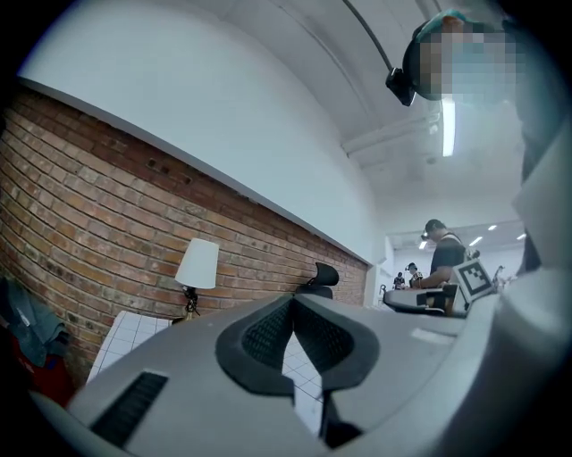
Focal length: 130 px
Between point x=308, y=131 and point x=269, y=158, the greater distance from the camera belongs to point x=308, y=131.
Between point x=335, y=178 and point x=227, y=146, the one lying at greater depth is point x=335, y=178.
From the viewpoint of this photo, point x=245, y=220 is 74.8 centimetres away.
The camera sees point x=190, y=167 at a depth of 55.2 centimetres.
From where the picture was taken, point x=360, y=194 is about 200.5 centimetres away.
